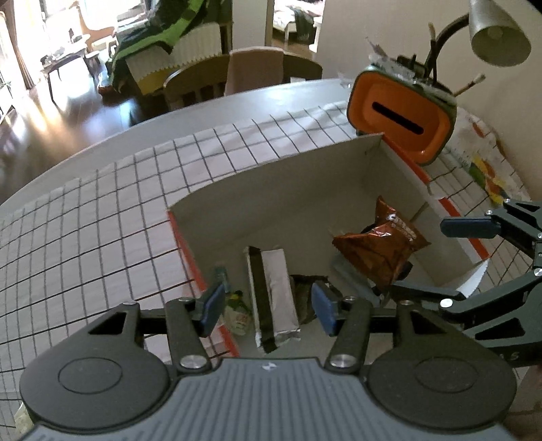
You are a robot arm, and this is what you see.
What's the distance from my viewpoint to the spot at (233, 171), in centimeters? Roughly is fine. 38 centimeters
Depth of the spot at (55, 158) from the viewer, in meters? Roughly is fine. 1.49 meters
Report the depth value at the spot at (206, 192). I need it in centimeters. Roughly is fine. 23 centimeters
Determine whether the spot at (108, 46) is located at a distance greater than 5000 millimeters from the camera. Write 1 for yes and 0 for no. 0
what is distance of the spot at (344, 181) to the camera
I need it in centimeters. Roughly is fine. 34 centimeters
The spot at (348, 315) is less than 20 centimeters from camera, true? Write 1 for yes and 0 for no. 1
